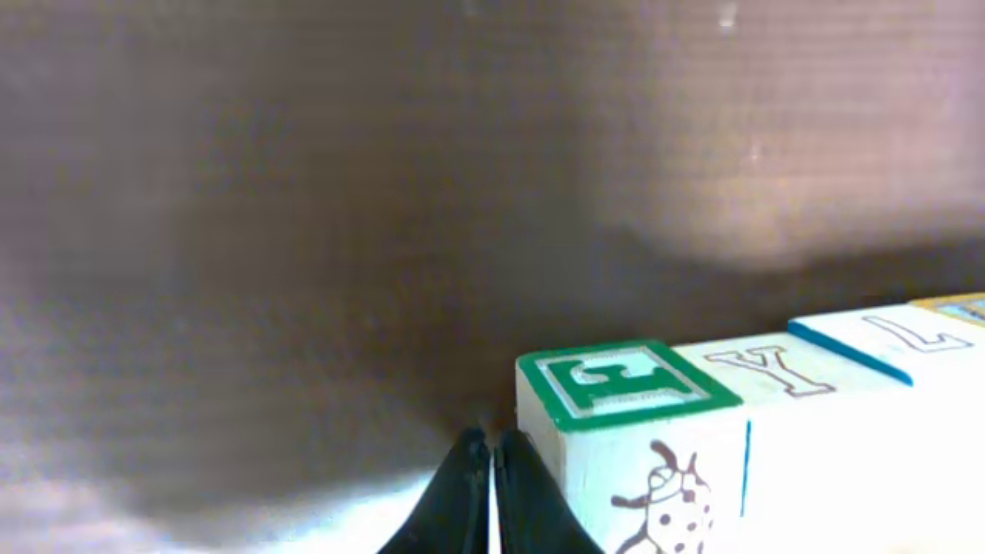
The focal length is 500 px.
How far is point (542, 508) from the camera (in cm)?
6.3
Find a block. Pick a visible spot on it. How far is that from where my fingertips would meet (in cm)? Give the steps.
Where the fingertips would meet: pixel (490, 454), depth ≈ 9.5 cm
Block: pixel (631, 422), depth ≈ 7.6 cm
Forward = object depth - fingertip depth = 7.6 - 9.5 = -1.9 cm
Right of the fingertips ≈ 2.2 cm
Down from the fingertips ≈ -1.2 cm
Total distance = √(forward² + right² + down²) = √((-1.9)² + 2.2² + (-1.2)²) = 3.1 cm
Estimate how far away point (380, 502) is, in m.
0.097
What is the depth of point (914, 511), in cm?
9.3
